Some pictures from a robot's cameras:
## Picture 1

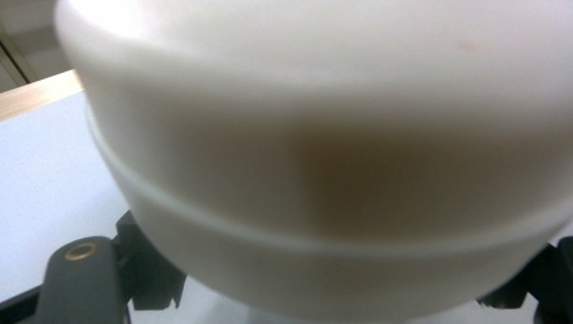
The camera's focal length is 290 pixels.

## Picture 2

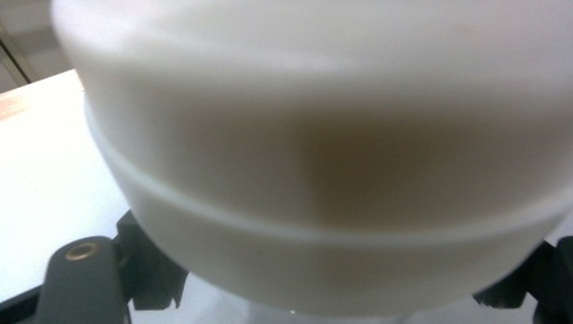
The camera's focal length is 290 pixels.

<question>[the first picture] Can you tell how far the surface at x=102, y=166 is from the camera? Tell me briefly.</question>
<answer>About 18cm.</answer>
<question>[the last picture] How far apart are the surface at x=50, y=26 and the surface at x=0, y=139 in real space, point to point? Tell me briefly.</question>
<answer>Approximately 120cm.</answer>
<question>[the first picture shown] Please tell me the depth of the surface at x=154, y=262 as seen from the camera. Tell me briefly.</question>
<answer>Depth: 7cm.</answer>
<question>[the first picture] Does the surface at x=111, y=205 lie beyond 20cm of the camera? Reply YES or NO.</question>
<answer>NO.</answer>
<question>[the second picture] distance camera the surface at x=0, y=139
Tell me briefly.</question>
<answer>Looks like 19cm.</answer>
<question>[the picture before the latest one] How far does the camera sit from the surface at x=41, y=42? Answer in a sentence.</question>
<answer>The surface at x=41, y=42 sits about 106cm away.</answer>
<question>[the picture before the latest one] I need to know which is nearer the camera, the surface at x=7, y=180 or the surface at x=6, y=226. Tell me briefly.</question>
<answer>The surface at x=6, y=226, by the look of it.</answer>
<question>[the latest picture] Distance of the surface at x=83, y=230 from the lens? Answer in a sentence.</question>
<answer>The surface at x=83, y=230 sits about 14cm away.</answer>
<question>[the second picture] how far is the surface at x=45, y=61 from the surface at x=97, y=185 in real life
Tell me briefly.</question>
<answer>Somewhere around 129cm.</answer>
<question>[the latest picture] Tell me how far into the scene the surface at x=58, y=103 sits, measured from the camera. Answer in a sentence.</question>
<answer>I'd estimate 23cm.</answer>
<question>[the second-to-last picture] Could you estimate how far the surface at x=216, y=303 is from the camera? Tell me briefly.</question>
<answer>Estimated at 12cm.</answer>
